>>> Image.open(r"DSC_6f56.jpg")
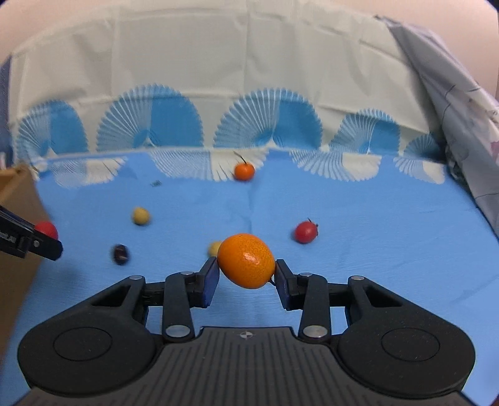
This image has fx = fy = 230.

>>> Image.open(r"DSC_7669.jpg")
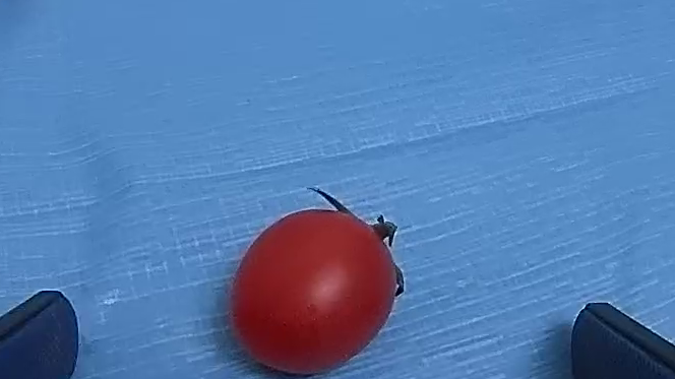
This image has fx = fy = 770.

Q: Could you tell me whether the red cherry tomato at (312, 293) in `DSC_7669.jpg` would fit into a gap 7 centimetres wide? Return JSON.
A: {"estimate": true}
